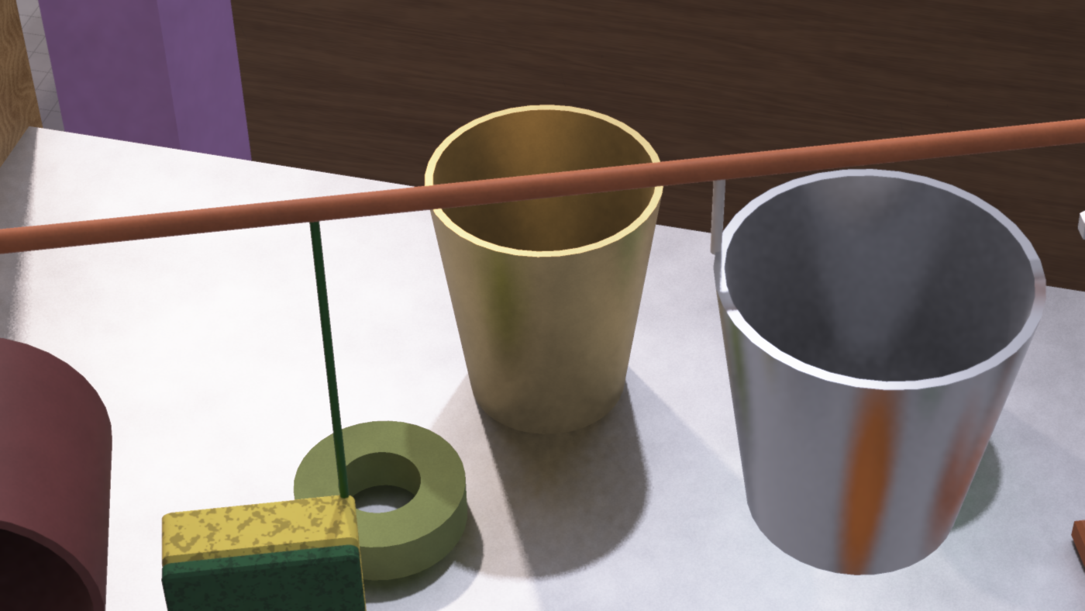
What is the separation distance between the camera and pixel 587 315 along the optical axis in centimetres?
84.5

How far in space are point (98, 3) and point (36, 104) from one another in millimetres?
835

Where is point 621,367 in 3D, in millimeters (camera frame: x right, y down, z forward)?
(32, 25, 890)

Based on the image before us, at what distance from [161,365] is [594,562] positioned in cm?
21.2

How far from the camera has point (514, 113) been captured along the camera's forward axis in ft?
2.883

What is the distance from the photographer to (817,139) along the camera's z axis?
130.1cm

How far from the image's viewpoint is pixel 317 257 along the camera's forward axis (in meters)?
0.595

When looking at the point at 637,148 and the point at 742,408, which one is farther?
the point at 637,148

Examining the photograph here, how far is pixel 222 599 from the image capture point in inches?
25.53

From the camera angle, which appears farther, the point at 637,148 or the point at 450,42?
the point at 450,42

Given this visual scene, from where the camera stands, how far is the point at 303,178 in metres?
1.020

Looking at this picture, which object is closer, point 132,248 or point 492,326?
point 492,326

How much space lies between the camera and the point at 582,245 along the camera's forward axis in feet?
2.994

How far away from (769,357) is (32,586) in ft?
0.806

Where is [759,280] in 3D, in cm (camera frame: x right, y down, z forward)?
(6.3, -0.7, 64.2)

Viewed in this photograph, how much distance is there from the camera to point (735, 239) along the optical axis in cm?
62.3

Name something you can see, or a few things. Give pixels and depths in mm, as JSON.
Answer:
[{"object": "cup", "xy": [874, 316], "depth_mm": 665}]

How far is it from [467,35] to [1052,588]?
0.600m
